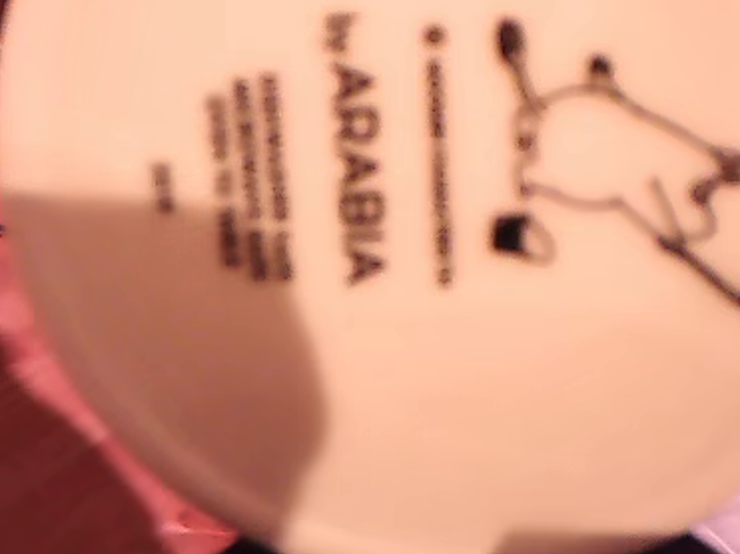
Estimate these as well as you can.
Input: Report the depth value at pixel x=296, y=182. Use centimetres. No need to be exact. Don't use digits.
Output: Seven centimetres
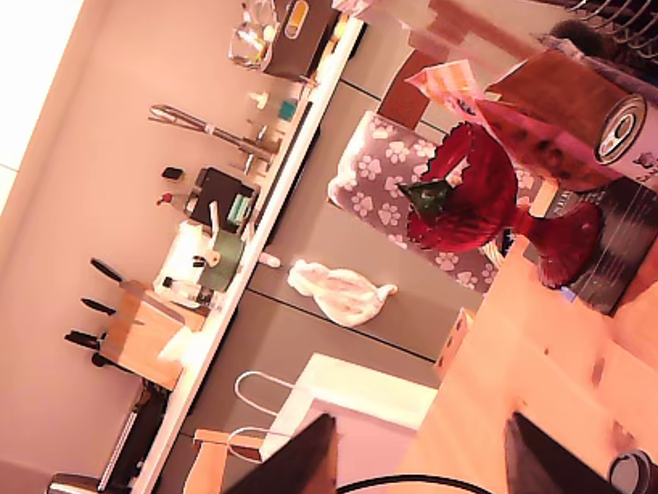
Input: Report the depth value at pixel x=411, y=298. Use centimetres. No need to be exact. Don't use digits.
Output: Two hundred one centimetres
